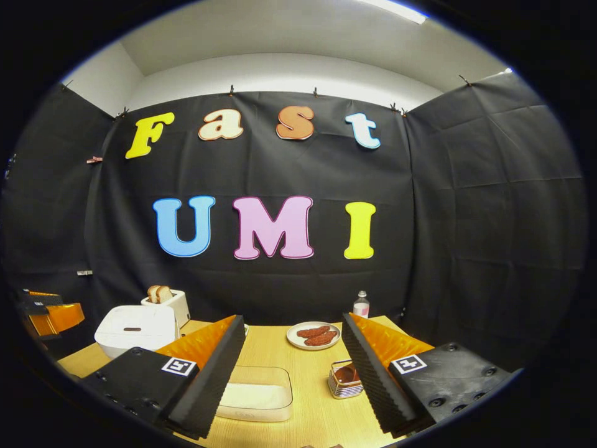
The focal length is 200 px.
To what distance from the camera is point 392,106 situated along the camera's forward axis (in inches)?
47.34

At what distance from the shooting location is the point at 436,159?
92.4cm

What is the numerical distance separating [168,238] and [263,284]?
1.653 feet

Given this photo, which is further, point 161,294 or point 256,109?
point 256,109

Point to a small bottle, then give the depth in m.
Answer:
(360, 306), 0.658 m

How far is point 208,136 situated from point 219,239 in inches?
22.96

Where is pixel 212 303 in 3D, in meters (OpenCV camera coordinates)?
(-0.402, 0.420, 0.808)

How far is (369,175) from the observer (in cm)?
101.0

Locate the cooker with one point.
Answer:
[135, 328]

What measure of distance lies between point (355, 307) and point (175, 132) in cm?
124.6

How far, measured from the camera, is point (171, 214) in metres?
0.796

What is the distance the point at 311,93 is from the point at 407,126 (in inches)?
28.79

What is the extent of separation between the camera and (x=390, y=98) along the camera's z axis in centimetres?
123.9

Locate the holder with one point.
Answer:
(342, 381)

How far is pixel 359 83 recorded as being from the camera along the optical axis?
1183 millimetres

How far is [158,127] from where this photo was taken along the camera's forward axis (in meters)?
0.767

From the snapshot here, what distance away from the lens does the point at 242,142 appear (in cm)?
88.1

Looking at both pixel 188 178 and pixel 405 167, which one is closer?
pixel 188 178

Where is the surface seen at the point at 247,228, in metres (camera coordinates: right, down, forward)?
(-0.225, 0.023, 0.860)
